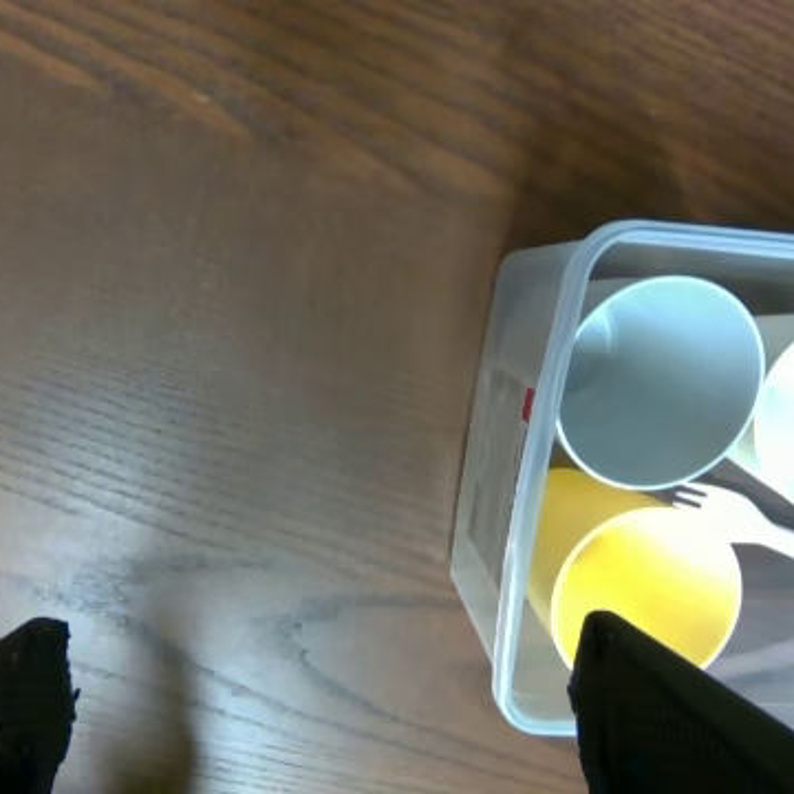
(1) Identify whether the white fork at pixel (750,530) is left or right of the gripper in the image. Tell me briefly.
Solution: With the gripper as reference, the white fork at pixel (750,530) sits to the right.
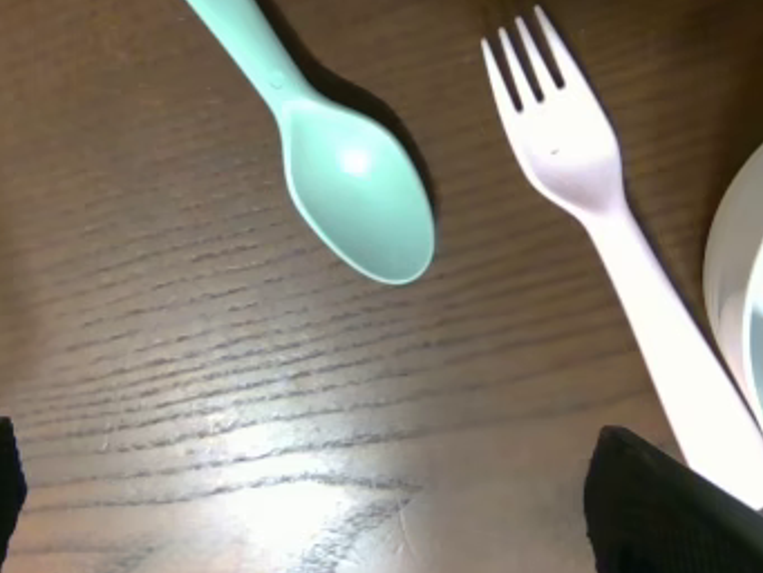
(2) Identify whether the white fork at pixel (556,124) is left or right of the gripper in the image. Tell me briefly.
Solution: With the gripper as reference, the white fork at pixel (556,124) sits to the right.
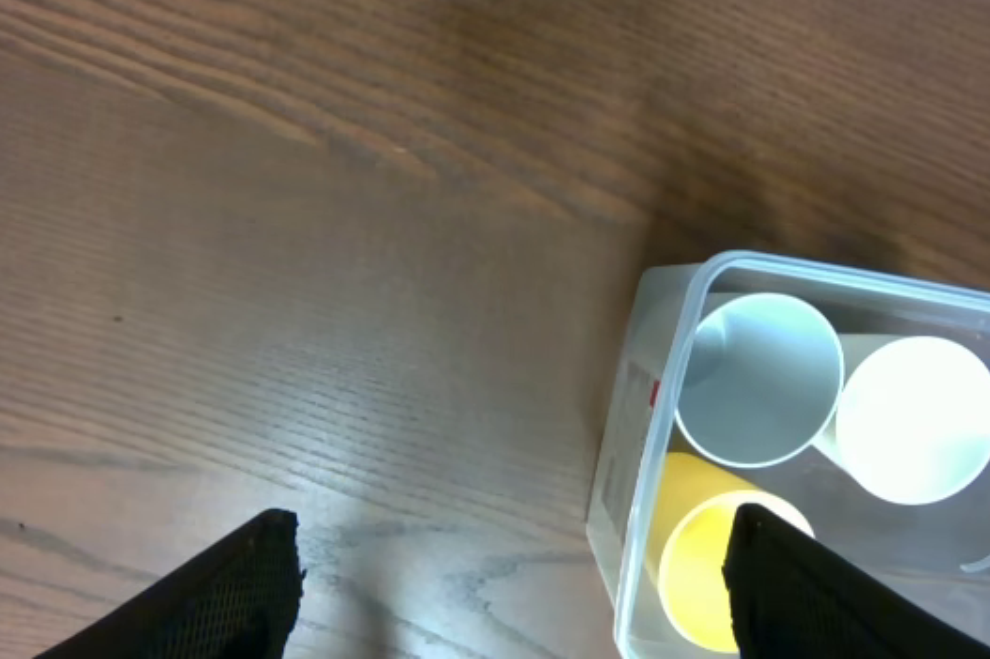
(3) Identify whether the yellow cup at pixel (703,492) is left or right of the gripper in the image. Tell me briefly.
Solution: With the gripper as reference, the yellow cup at pixel (703,492) sits to the right.
